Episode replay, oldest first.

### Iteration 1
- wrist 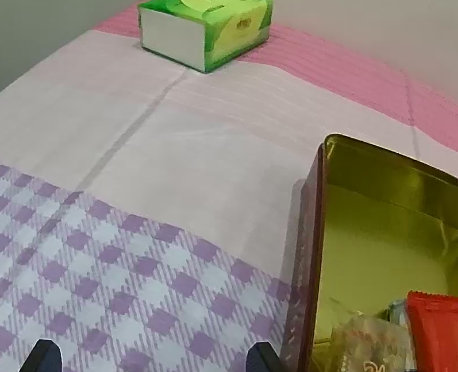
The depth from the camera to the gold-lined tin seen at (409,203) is 266 millimetres.
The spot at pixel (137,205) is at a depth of 233 millimetres.
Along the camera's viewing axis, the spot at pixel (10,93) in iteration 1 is 317 millimetres out.

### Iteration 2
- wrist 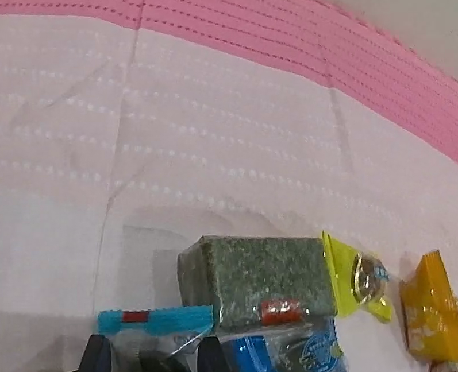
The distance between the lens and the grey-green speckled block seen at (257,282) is 132 millimetres.
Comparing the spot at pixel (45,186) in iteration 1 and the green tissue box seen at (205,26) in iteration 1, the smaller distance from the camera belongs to the spot at pixel (45,186) in iteration 1.
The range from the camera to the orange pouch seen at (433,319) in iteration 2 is 163 millimetres.
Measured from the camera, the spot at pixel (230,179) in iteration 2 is 180 millimetres away.
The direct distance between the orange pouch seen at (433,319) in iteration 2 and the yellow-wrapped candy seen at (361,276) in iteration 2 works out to 57 millimetres.
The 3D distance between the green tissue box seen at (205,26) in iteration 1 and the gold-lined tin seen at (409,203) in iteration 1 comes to 244 millimetres.
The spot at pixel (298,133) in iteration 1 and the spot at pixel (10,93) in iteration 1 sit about 294 millimetres from each other.
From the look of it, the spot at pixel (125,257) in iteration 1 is 204 millimetres from the camera.
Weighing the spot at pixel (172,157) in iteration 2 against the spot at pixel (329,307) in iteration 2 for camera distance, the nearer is the spot at pixel (329,307) in iteration 2.
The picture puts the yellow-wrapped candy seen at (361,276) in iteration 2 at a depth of 161 millimetres.
